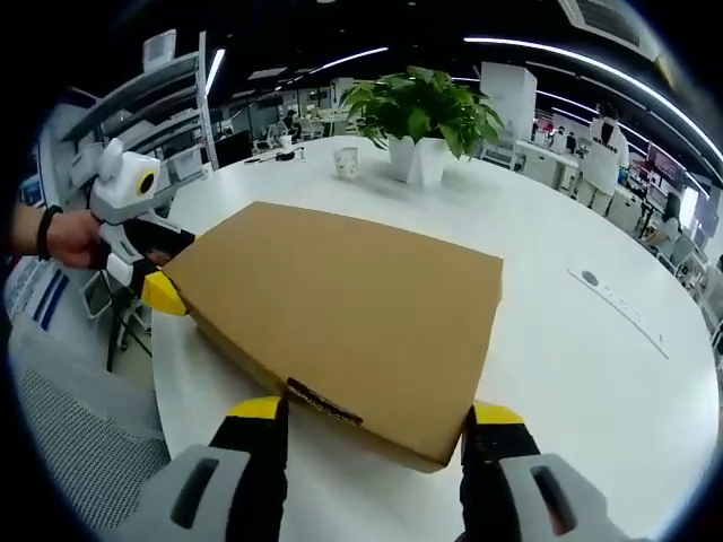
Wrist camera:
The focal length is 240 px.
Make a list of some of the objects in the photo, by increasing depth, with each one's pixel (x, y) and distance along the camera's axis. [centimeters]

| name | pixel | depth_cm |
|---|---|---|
| green potted plant | [424, 116] | 36.2 |
| white patterned cup | [346, 158] | 55.6 |

